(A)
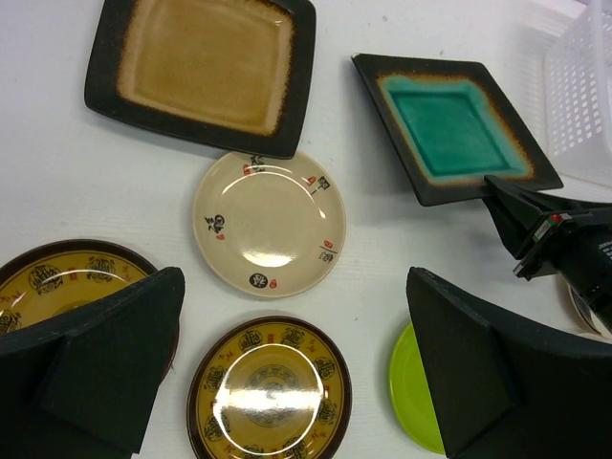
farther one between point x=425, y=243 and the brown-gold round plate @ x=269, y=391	point x=425, y=243
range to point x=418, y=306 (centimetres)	14
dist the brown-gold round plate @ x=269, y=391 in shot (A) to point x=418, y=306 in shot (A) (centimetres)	25
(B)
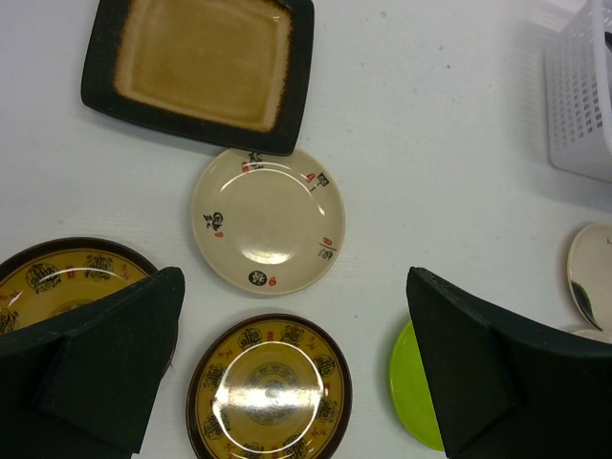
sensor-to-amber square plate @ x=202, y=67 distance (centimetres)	37
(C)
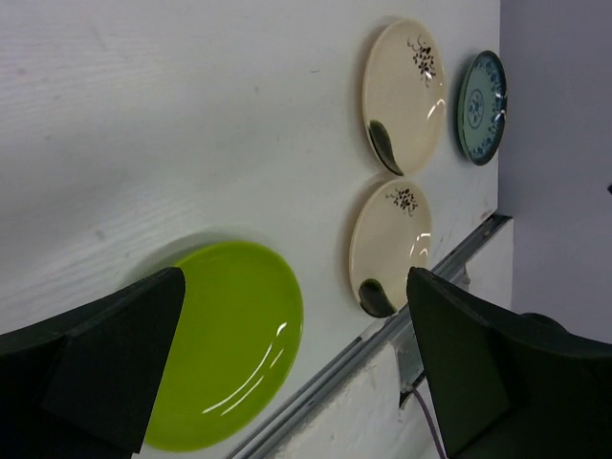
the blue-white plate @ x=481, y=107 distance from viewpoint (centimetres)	53
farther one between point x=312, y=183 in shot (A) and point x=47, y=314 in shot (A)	point x=312, y=183 in shot (A)
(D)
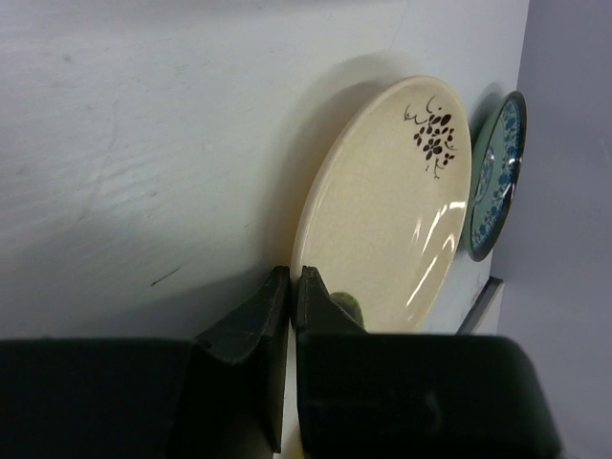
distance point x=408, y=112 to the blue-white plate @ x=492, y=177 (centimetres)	20
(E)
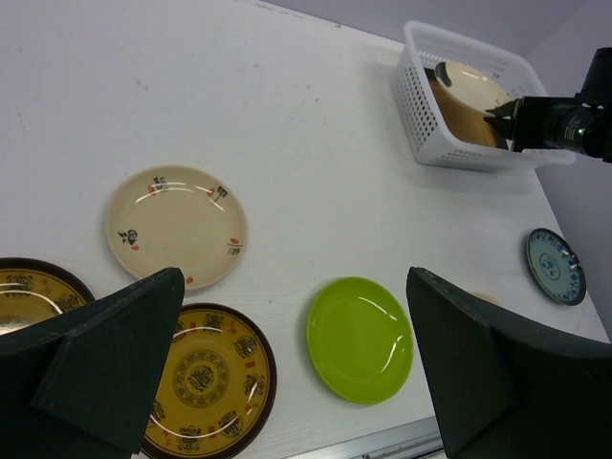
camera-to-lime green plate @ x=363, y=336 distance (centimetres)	46
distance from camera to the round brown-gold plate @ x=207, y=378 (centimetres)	37
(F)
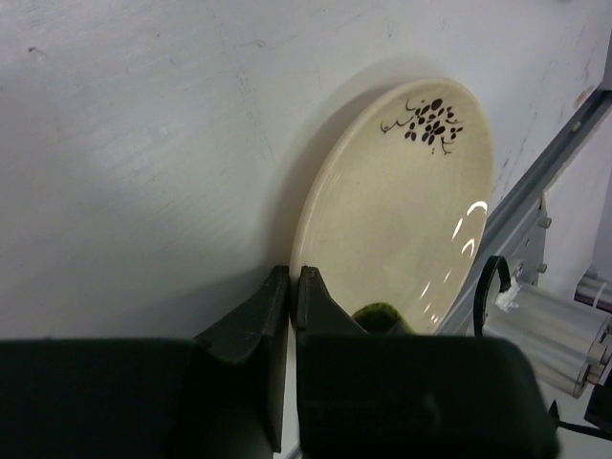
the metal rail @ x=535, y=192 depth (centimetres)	31
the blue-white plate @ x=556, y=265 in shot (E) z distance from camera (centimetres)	69
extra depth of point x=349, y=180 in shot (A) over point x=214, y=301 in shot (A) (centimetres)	7
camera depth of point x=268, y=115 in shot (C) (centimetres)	27
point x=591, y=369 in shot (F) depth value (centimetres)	25
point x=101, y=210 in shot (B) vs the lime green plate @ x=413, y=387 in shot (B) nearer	point x=101, y=210 in shot (B)
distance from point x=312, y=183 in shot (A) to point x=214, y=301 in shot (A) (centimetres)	15
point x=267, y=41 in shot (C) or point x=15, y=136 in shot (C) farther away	point x=267, y=41 in shot (C)
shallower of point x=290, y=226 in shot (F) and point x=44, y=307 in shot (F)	point x=44, y=307 in shot (F)
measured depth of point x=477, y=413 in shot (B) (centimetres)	9
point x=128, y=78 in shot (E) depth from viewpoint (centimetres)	47
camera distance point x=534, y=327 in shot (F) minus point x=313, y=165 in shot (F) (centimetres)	13
